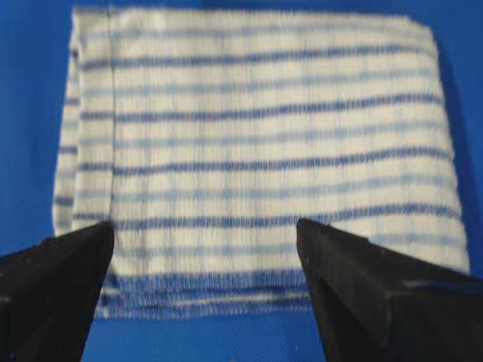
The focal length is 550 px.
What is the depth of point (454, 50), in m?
0.276
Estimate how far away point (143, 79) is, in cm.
25.6
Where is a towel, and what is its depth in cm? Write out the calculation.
Pixel: (217, 126)
Endpoints: (57, 162), (453, 162)
Span in the image = 453 - 57 = 396 px
True span ~ 17.7 cm
Depth = focal length * true span / span in the image = 550 * 17.7 / 396 = 24.6 cm
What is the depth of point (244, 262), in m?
0.234
